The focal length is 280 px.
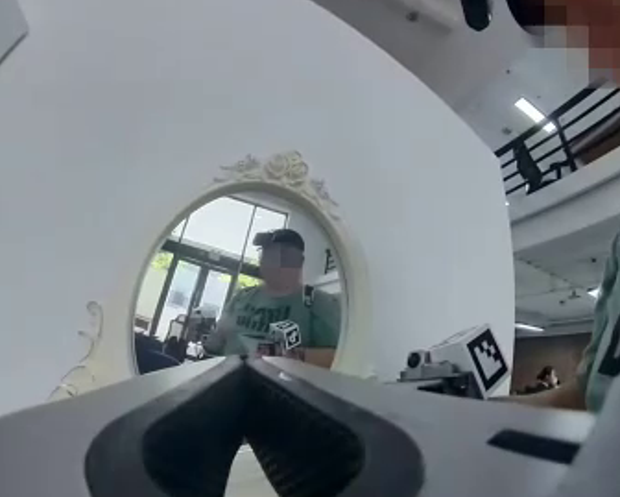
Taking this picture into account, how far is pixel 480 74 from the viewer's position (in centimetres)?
393.0

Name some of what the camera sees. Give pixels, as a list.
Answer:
- oval mirror (240,281)

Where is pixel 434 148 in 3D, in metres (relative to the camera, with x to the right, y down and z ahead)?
(0.441, -0.332, 0.932)

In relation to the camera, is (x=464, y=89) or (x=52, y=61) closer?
(x=52, y=61)

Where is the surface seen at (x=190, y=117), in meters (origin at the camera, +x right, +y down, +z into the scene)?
(-0.284, -0.328, 0.599)

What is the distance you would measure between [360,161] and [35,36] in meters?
1.145

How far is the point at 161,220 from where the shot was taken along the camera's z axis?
1.662 feet

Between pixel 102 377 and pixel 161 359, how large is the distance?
121 millimetres

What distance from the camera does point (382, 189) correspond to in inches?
30.51

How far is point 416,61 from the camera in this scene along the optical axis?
3949 mm

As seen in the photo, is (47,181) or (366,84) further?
(366,84)

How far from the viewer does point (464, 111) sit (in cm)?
422.2

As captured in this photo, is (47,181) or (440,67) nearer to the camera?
(47,181)

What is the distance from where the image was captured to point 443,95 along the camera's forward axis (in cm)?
421.2

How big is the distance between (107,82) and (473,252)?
1.192m

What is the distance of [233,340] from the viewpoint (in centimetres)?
55.8

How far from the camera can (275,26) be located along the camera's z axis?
825 mm

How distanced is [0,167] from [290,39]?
0.976 meters
